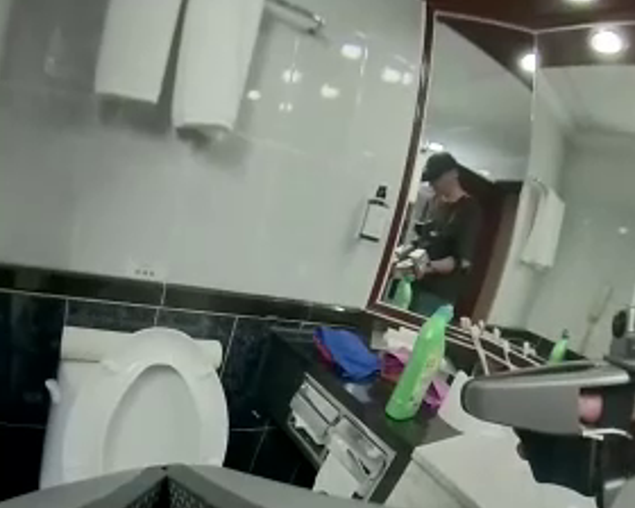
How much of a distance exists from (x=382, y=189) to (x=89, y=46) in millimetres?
868

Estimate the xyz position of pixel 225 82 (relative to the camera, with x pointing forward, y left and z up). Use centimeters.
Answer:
(68.0, 16.6, 36.3)

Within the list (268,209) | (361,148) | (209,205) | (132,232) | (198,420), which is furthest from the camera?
(361,148)

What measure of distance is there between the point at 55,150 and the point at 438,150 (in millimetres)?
1188

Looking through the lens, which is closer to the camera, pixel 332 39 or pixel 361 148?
pixel 332 39

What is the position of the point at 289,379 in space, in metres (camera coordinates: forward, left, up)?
(0.908, 0.061, -0.337)

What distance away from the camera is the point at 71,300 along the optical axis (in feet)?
2.096

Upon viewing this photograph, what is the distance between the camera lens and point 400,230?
3.998 feet

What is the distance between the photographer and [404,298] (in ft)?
4.003

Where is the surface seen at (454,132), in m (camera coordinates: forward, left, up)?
(1.298, -0.506, 0.426)

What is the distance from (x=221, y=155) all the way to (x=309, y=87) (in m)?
0.323

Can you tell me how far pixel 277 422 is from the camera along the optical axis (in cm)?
90.7

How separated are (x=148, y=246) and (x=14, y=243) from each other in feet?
1.036

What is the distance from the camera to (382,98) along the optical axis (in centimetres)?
109.7

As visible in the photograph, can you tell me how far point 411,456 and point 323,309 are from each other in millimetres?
566

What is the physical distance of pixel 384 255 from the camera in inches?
48.18

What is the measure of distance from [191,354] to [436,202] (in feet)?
3.313

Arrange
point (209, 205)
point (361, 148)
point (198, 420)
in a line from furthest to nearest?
point (361, 148) → point (209, 205) → point (198, 420)

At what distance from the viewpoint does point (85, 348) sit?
0.621 m

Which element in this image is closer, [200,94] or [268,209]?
[200,94]

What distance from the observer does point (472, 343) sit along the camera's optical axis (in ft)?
3.743

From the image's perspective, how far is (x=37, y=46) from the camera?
503 millimetres

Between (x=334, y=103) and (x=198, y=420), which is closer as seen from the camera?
(x=198, y=420)
